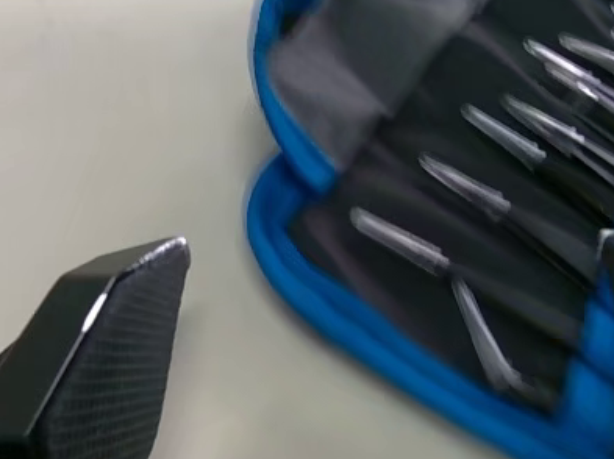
Operator: How much distance separates the camera from the point at (430, 302)?
1. 4 cm
2. 13 cm
3. 7 cm
4. 25 cm
Robot: 2
Operator: What's the camera's distance to the point at (105, 453)?
1. 2 cm
2. 7 cm
3. 4 cm
Robot: 2
Operator: Is it the point at (232, 319) or the point at (127, 270) that's closer to the camera?
1. the point at (127, 270)
2. the point at (232, 319)
Robot: 1
Operator: Let me know the depth of the point at (519, 47).
1. 5 cm
2. 9 cm
3. 19 cm
4. 39 cm
Robot: 3
Operator: what depth is the point at (235, 342) at
1. 5 cm
2. 8 cm
3. 12 cm
Robot: 3
Operator: what depth is the point at (288, 306) at
1. 6 cm
2. 9 cm
3. 18 cm
4. 13 cm
Robot: 4
